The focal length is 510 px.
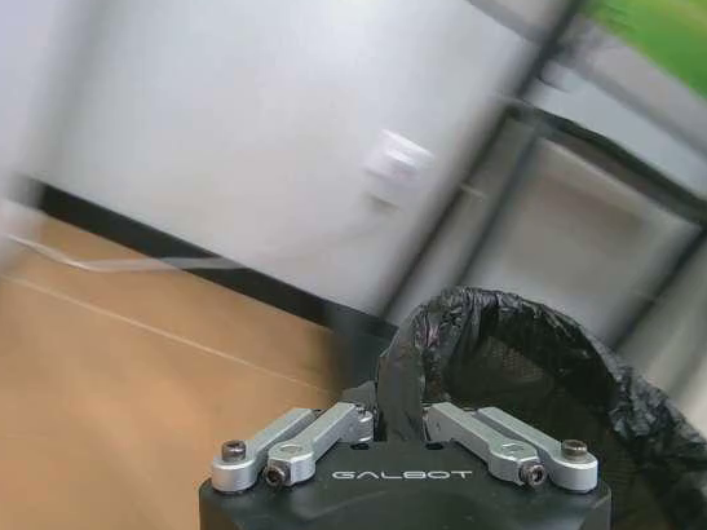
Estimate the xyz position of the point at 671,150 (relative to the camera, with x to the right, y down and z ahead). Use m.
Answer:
(0.660, -0.237, 1.050)

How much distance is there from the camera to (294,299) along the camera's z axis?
1.096 m

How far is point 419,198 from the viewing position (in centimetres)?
103.8

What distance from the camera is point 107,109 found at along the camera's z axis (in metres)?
0.915

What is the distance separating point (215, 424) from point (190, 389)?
73 mm

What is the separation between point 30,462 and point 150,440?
0.136 m

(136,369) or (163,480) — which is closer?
(163,480)

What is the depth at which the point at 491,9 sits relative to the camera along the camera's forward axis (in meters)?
0.910

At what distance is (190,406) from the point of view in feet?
2.395

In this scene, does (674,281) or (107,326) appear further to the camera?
(674,281)

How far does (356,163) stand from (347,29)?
0.237 m

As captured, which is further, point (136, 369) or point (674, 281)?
point (674, 281)

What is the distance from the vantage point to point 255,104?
36.86 inches

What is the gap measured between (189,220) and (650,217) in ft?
3.227

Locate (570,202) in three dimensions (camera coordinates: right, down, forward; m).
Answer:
(0.460, -0.132, 1.075)

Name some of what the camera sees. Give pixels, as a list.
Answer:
- trash bin (552, 392)

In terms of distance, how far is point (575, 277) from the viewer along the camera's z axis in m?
1.151

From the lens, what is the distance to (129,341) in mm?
786
